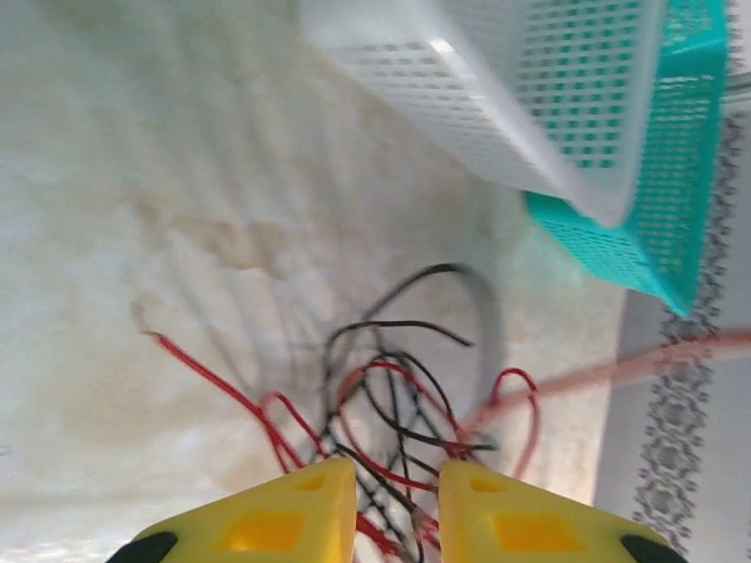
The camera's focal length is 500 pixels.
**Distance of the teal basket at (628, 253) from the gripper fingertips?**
Roughly 368 mm

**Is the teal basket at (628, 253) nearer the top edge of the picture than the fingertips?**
Yes

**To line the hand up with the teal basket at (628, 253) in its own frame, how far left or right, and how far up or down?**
189 mm right; 66 mm down

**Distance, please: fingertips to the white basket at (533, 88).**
Roughly 365 mm

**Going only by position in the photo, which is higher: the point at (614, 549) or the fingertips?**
The fingertips

